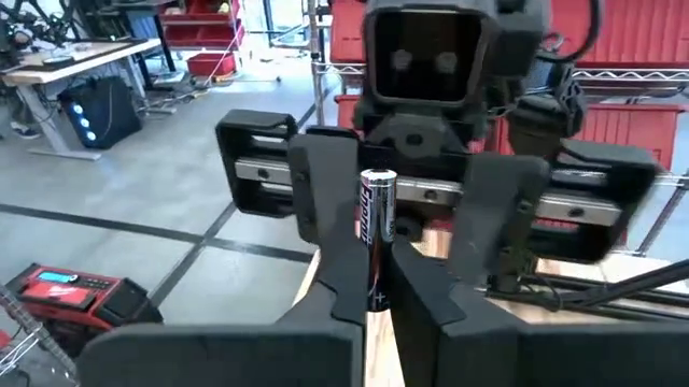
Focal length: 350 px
Query: Depth to the point at (134,46), please.
A: 141.6 cm B: 228.6 cm
Result: B
Query: Which is closer: the point at (607,123), the point at (385,153)?
A: the point at (385,153) B: the point at (607,123)
Result: A
Query: Report the depth value at the point at (14,219).
A: 130.6 cm B: 54.7 cm C: 201.7 cm D: 84.5 cm
Result: C
